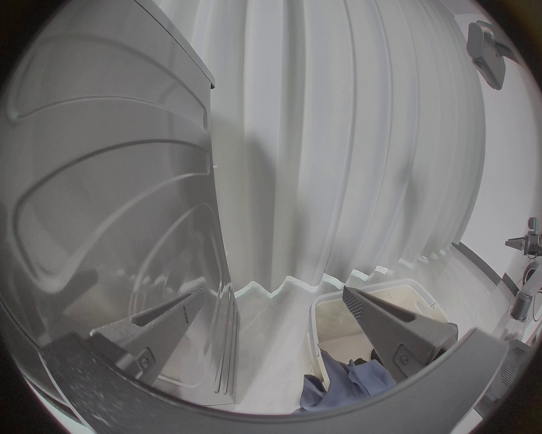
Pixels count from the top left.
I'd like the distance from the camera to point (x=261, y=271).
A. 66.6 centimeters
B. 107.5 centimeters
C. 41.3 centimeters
A
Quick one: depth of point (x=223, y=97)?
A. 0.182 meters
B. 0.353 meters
B
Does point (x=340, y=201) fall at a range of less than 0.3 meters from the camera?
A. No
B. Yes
A
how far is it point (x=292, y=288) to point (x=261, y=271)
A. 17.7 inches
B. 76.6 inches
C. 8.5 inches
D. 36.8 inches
C
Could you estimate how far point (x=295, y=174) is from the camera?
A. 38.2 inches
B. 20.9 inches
B
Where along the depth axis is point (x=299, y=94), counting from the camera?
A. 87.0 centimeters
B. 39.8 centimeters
B
